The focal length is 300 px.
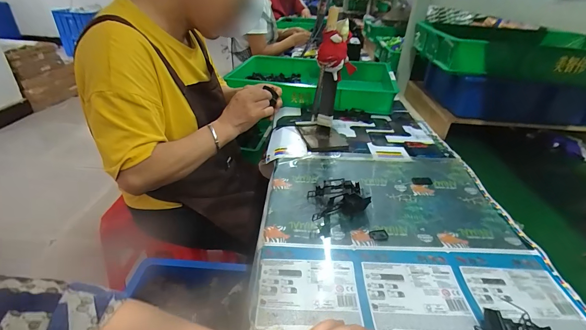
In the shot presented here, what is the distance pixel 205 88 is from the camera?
69.7cm

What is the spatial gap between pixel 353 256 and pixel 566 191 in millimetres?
782

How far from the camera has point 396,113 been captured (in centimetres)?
95.7

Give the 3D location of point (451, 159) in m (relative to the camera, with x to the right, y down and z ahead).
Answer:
(0.381, -0.013, 0.712)

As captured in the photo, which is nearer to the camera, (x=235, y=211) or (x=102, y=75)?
(x=102, y=75)

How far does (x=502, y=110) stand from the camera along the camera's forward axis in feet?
2.61

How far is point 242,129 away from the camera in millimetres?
640

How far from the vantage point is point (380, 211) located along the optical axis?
53.9 centimetres

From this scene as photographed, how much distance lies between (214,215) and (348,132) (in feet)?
1.39

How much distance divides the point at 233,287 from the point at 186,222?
0.25m

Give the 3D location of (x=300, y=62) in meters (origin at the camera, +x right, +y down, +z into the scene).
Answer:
(0.031, -0.425, 1.230)

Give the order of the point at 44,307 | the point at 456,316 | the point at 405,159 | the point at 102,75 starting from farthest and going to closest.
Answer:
the point at 405,159 → the point at 102,75 → the point at 456,316 → the point at 44,307

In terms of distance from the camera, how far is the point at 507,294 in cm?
40.9

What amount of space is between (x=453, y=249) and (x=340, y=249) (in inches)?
7.09

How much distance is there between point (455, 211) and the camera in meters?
0.55

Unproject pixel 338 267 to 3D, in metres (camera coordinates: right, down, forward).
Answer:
(0.065, 0.148, 0.430)

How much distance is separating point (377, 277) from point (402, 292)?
0.121 ft

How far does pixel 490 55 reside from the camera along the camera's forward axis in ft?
2.31

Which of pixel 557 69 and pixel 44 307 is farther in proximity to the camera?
pixel 557 69

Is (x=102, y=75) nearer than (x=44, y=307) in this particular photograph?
No

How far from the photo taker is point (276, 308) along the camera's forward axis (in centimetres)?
37.7

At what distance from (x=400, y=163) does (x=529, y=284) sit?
330mm

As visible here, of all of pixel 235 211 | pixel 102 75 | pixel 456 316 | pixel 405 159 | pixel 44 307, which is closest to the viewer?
pixel 44 307
